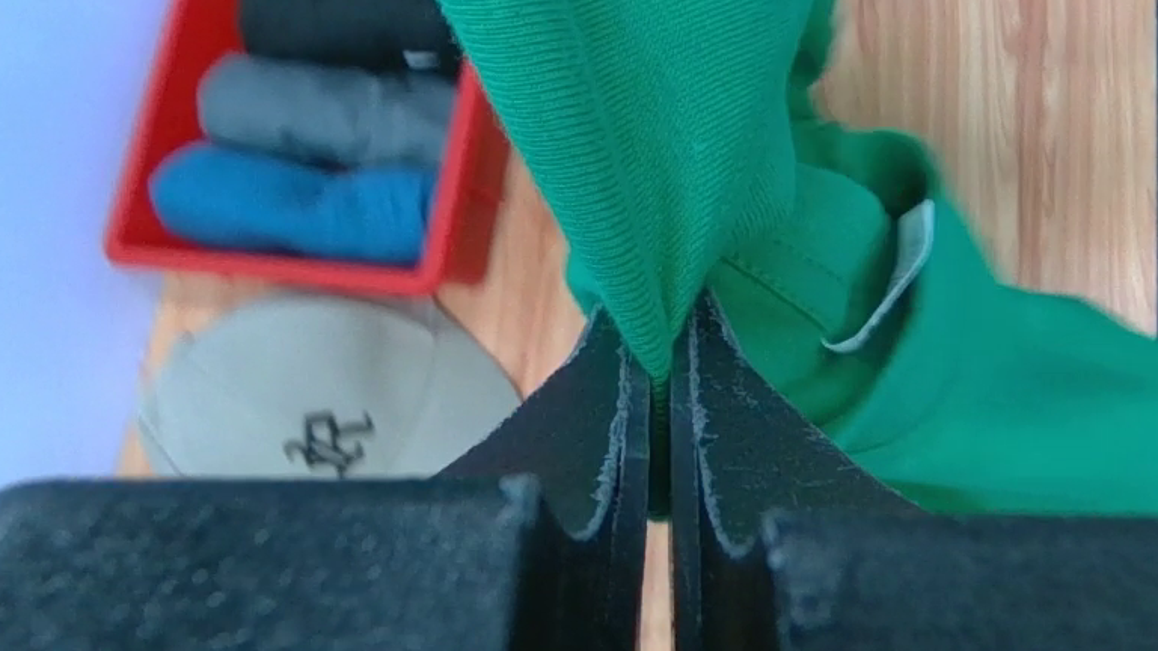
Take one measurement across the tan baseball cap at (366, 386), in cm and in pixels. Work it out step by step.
Actual size ≈ 23.0 cm
Edges: (150, 384), (513, 388)
Size in the image = √((513 - 150)² + (388 - 384)²) = 363 px
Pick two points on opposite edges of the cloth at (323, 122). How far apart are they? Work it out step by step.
Actual size ≈ 6.8 cm
Edges: (319, 164), (329, 68)
Size in the image = √((329 - 319)² + (164 - 68)²) = 97 px
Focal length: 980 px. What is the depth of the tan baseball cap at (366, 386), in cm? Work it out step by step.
Depth = focal length × actual size / size in the image = 980 × 23.0 / 363 = 62.1 cm
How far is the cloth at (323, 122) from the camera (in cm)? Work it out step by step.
Depth = focal length × actual size / size in the image = 980 × 6.8 / 97 = 68.7 cm
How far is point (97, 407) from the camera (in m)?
0.71
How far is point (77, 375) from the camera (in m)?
0.70
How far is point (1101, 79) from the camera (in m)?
0.54
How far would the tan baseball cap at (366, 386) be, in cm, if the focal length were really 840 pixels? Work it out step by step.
Depth = focal length × actual size / size in the image = 840 × 23.0 / 363 = 53.2 cm
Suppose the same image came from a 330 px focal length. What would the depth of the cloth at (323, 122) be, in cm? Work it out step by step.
Depth = focal length × actual size / size in the image = 330 × 6.8 / 97 = 23.1 cm
